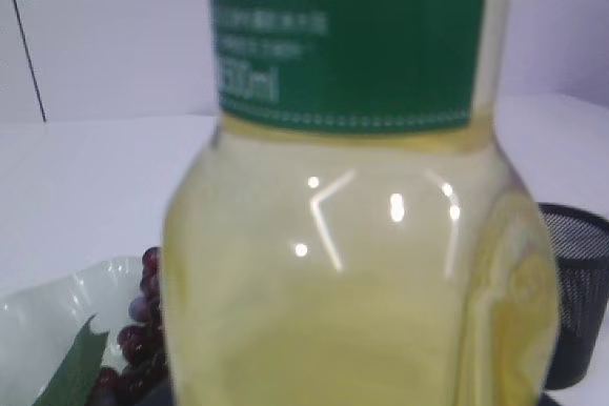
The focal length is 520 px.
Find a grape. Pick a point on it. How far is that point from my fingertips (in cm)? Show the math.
Where the fingertips would meet: pixel (346, 371), depth ≈ 12.0 cm
Grape: pixel (139, 309), depth ≈ 33.4 cm
Forward = object depth - fingertip depth = 33.4 - 12.0 = 21.4 cm
Right of the fingertips ≈ -12.9 cm
Down from the fingertips ≈ 1.6 cm
Distance = √(forward² + right² + down²) = √(21.4² + (-12.9)² + 1.6²) = 25.0 cm
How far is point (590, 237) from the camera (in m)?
0.352
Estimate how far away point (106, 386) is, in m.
0.272
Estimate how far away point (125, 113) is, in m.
0.853
